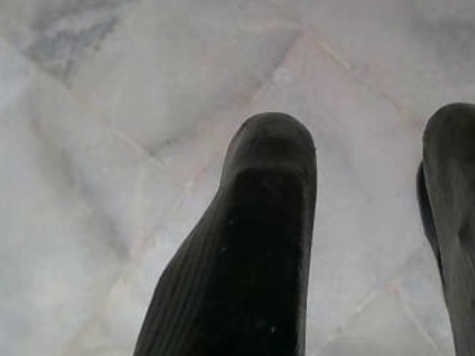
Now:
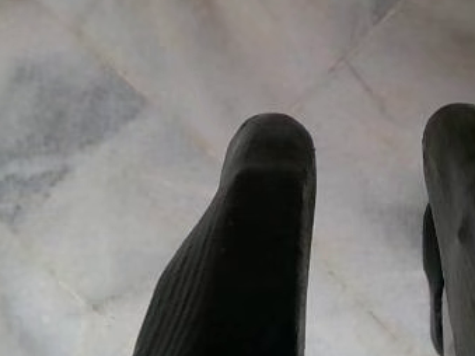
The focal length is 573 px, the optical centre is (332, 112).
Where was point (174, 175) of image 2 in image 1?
[221, 14]
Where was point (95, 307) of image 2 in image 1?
[152, 153]
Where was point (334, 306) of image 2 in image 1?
[390, 128]
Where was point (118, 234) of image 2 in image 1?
[170, 79]
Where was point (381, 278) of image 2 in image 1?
[436, 95]
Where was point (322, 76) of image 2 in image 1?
out of view
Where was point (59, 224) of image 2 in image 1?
[112, 75]
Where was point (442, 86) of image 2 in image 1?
out of view
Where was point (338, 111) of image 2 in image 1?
out of view
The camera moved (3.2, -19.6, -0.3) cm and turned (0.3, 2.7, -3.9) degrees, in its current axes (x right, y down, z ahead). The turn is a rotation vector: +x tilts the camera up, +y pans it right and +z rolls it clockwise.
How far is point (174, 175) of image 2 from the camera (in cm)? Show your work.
Same point in image 1: (221, 14)
Lens distortion: small
Corrected for the turn = (221, 14) rotated by (-0.3, -2.7, 3.9) degrees = (200, 8)
Parallax in y = 8 - 175 = -167 px
Pixels from centre = 8 - 112 = -104 px
Depth = (focal length × move down - pixels from centre × move ahead) / parallax = (573 × (-19.6) - (-104) × (-0.3)) / (-167) = (-11230.8 - 31.2) / (-167) = -11262 / (-167) = 67.4 cm
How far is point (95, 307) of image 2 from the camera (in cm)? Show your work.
Same point in image 1: (152, 153)
Lens distortion: small
Corrected for the turn = (152, 153) rotated by (-0.3, -2.7, 3.9) degrees = (119, 143)
Parallax in y = 143 - 307 = -164 px
Pixels from centre = 143 - 112 = 31 px
Depth = (focal length × move down - pixels from centre × move ahead) / parallax = (573 × (-19.6) - 31 × (-0.3)) / (-164) = (-11230.8 - (-9.3)) / (-164) = -11221.5 / (-164) = 68.4 cm
